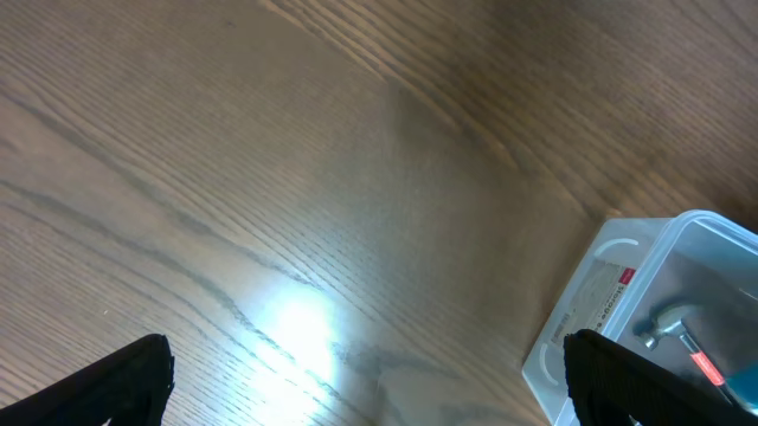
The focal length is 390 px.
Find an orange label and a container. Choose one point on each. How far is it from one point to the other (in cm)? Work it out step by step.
Orange label: at (701, 360), depth ≈ 33.5 cm
Container: at (659, 264), depth ≈ 24.4 cm
Difference in the image plane ≈ 14.2 cm
Depth difference = 33.5 - 24.4 = 9.1 cm
Straight-line distance = √(difference in the image plane² + depth difference²) = √(14.2² + 9.1²) = 16.9 cm
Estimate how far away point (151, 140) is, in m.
0.335
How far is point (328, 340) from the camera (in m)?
0.343
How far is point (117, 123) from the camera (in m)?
0.334
